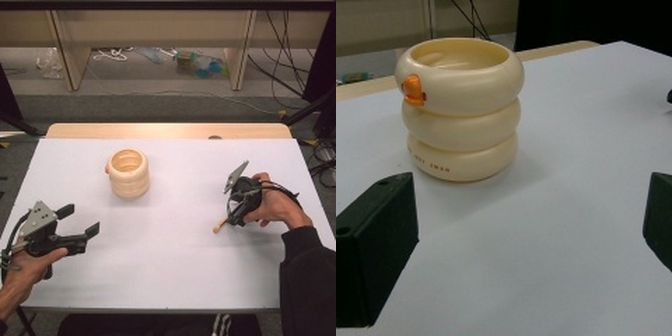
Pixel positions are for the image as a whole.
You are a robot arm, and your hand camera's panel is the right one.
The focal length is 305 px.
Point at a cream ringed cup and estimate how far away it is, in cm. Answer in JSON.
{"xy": [458, 107], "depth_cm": 21.8}
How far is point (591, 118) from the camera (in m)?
0.379
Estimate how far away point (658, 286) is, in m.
0.202
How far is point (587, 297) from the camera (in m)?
0.192
